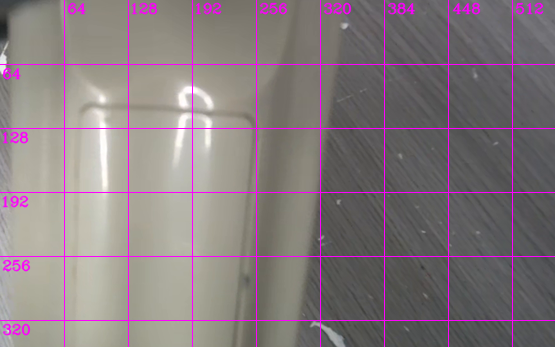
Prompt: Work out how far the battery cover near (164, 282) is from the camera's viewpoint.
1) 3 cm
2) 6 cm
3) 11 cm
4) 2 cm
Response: 2) 6 cm

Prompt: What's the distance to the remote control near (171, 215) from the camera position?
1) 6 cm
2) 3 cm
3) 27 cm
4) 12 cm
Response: 1) 6 cm

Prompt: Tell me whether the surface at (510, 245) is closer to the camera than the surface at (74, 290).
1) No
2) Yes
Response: 1) No

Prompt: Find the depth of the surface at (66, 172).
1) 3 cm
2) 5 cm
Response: 2) 5 cm

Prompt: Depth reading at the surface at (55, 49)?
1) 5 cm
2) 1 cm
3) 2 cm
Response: 1) 5 cm

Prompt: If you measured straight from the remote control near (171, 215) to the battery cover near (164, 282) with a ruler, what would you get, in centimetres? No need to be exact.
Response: 1 cm

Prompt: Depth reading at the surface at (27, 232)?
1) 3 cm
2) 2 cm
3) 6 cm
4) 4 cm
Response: 3) 6 cm

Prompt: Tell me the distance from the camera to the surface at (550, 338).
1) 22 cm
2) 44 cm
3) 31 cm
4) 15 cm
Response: 1) 22 cm

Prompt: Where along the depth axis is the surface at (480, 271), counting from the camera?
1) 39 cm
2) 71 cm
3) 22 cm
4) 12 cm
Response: 3) 22 cm

